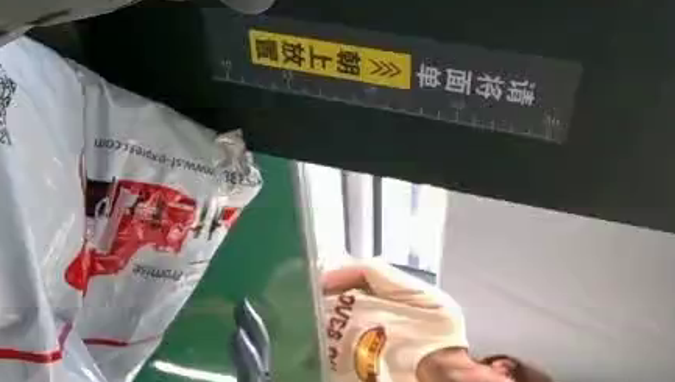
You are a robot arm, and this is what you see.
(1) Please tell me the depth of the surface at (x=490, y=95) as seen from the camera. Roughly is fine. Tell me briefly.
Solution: Depth: 33 cm.
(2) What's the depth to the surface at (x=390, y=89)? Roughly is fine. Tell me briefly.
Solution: Around 35 cm.
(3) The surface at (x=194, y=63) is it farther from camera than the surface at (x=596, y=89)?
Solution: yes
